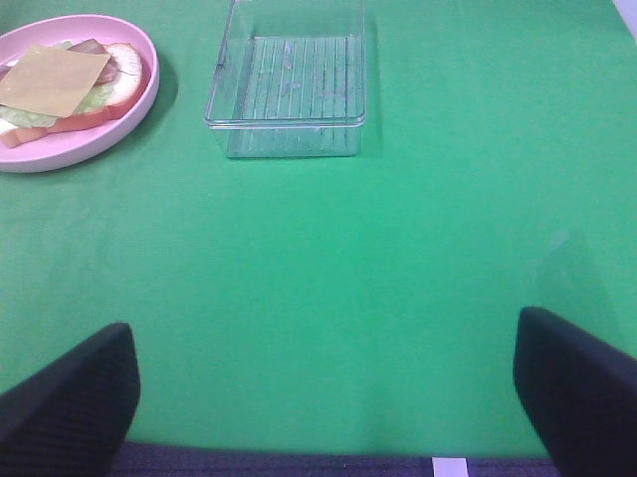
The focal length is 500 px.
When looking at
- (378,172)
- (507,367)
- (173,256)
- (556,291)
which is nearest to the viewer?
(507,367)

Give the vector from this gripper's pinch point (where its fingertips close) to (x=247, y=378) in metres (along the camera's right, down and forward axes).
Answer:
(-0.047, 0.074, 0.210)

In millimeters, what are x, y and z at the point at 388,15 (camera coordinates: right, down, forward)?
(77, -224, 547)

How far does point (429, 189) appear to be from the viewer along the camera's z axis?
0.41 m

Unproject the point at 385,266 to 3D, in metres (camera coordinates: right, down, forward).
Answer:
(0.050, 0.035, 0.371)

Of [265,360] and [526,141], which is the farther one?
[526,141]

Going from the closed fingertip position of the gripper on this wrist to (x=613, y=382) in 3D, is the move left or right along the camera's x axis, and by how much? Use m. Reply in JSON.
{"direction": "right", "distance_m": 0.050}

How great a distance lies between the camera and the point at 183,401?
1.065ft

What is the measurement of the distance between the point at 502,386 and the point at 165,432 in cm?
21.4

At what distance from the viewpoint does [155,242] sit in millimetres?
397

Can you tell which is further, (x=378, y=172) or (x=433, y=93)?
(x=433, y=93)

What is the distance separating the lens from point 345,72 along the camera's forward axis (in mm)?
498

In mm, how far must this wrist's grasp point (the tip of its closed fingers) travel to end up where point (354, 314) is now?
235

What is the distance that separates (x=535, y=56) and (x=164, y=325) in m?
0.42

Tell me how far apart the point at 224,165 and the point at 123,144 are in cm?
10.0

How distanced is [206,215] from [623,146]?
0.35 meters

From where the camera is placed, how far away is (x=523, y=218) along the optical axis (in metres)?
0.39

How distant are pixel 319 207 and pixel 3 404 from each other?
0.33 metres

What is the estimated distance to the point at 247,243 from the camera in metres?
0.39

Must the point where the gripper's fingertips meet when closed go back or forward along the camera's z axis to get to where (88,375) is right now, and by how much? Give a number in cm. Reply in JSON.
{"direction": "back", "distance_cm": 2.4}

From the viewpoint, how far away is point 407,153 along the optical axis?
1.423ft

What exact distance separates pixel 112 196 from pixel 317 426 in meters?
0.26

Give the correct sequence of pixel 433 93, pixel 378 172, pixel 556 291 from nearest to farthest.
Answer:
pixel 556 291 < pixel 378 172 < pixel 433 93

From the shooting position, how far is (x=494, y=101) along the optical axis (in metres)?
0.46

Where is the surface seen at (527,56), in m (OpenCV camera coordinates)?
(0.206, -0.162, 0.496)

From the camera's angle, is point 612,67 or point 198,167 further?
point 612,67

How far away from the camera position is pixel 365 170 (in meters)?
0.43
